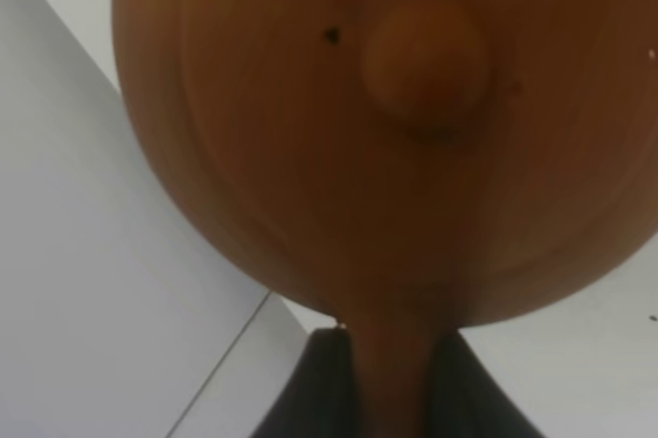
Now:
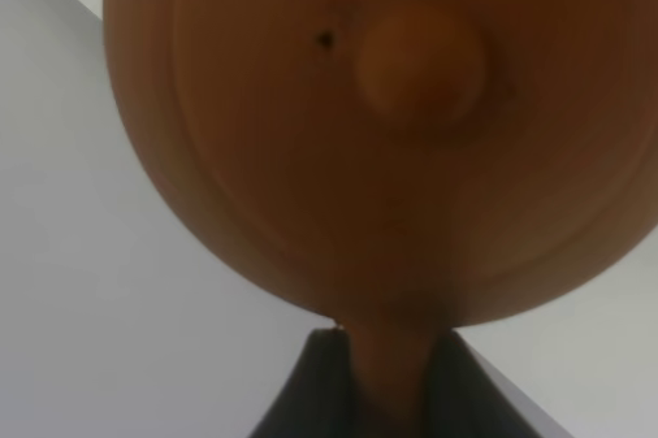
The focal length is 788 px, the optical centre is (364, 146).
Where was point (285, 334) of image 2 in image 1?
[125, 309]
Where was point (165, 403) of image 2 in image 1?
out of view
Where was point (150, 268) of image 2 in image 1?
out of view
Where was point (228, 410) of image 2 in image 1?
[47, 379]
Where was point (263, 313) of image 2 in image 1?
[105, 283]
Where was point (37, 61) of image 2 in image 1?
out of view
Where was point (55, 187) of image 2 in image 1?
out of view
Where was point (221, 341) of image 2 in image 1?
[55, 304]
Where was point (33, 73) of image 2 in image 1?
out of view
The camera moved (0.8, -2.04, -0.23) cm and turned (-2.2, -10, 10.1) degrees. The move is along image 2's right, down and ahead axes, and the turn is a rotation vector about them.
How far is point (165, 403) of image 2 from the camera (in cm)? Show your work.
Same point in image 1: out of view, so can't triangulate
Depth by eye ≈ 40.9 cm
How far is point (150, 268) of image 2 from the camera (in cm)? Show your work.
Same point in image 1: out of view, so can't triangulate
Depth by eye ≈ 38.3 cm
